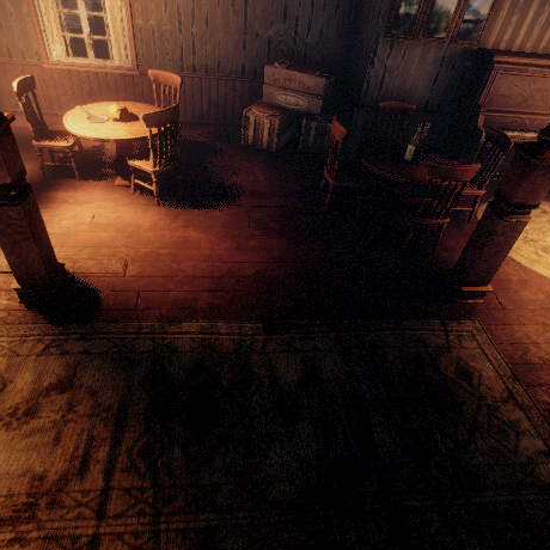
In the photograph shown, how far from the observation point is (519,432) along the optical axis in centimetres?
309

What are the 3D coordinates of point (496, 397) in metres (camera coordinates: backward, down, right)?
(-3.33, 1.07, 1.92)

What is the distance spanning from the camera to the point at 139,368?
315 centimetres

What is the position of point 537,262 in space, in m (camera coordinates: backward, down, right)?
(-5.06, -0.15, 3.40)

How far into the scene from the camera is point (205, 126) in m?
7.54

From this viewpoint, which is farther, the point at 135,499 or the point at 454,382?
the point at 454,382

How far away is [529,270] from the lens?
4923 millimetres

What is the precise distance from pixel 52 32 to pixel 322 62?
467 centimetres

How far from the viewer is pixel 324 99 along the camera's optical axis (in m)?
6.55

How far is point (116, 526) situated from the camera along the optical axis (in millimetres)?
2278

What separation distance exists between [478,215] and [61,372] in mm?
5806

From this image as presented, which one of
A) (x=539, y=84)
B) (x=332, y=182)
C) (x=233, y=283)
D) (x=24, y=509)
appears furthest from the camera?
(x=539, y=84)

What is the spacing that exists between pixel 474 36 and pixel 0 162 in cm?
666

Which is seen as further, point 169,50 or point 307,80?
point 169,50

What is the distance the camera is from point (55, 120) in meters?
7.02

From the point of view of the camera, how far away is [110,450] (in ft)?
8.60

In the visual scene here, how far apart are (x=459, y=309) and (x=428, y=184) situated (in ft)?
4.61

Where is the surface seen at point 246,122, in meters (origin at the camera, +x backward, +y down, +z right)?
(-6.68, -2.62, -0.49)

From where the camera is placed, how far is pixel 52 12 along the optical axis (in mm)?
6263

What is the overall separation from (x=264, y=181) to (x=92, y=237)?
8.93ft

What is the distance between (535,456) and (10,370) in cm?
419

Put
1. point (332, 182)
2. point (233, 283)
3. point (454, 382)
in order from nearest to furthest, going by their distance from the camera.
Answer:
point (454, 382) → point (233, 283) → point (332, 182)

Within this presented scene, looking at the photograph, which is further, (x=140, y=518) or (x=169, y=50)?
(x=169, y=50)
